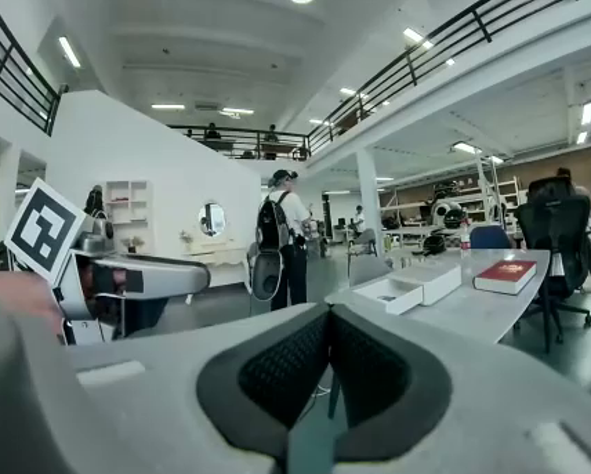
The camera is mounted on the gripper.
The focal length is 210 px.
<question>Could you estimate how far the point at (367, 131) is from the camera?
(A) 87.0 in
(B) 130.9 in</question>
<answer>B</answer>
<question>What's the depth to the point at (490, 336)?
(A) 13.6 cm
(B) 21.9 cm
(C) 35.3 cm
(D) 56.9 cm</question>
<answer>C</answer>
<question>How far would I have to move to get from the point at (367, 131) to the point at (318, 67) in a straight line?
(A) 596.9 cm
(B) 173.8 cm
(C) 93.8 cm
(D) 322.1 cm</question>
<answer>D</answer>
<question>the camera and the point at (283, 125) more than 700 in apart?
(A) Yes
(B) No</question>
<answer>B</answer>
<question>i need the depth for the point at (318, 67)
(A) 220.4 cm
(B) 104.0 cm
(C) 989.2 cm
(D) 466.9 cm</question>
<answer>D</answer>
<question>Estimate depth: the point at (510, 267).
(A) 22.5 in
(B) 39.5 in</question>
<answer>A</answer>
